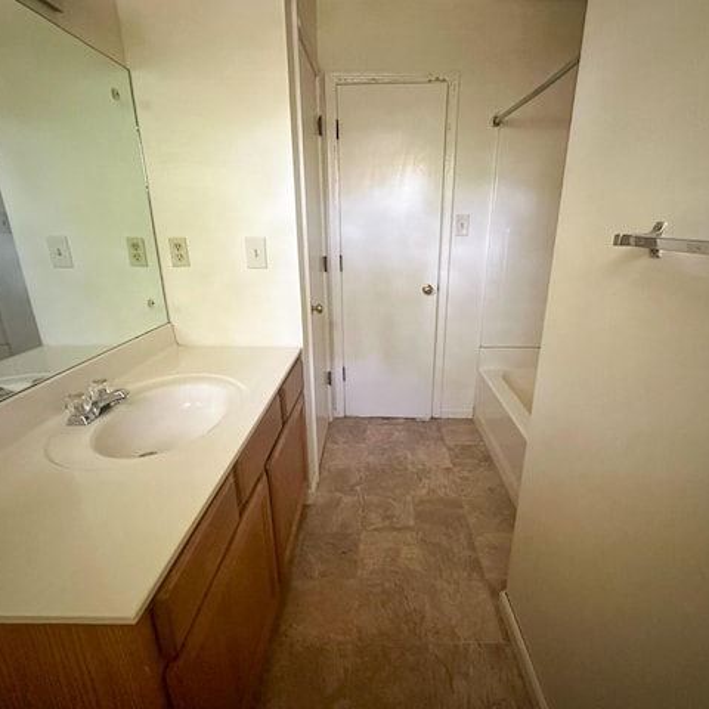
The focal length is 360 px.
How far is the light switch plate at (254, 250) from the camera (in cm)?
148.4
